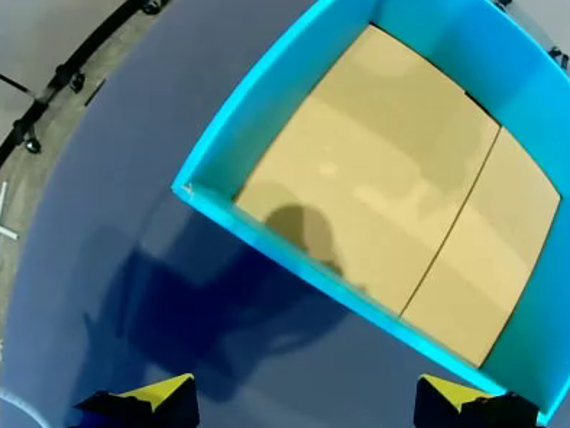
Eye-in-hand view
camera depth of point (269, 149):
0.308 metres
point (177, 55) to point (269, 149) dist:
0.174 metres
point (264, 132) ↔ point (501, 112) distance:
0.287 metres
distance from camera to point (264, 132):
0.260 metres
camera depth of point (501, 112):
0.294 metres
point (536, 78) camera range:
0.212 metres
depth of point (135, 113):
0.315 metres
